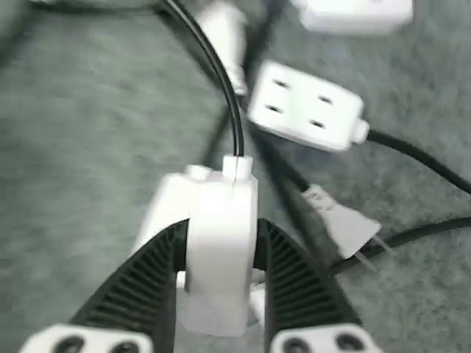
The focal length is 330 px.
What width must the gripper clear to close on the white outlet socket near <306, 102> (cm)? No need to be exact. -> Edge to edge, the white outlet socket near <306, 102> spans 3 centimetres.
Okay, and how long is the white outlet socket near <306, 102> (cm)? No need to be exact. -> Based on the photo, the length of the white outlet socket near <306, 102> is estimated at 6 centimetres.
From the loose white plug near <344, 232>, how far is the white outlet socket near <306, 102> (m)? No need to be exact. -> From the loose white plug near <344, 232> to the white outlet socket near <306, 102> it is 0.07 metres.
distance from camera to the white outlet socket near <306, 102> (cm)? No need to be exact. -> The white outlet socket near <306, 102> is at a depth of 16 centimetres.
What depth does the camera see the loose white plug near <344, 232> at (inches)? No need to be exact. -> The loose white plug near <344, 232> appears at a camera distance of 7 inches.
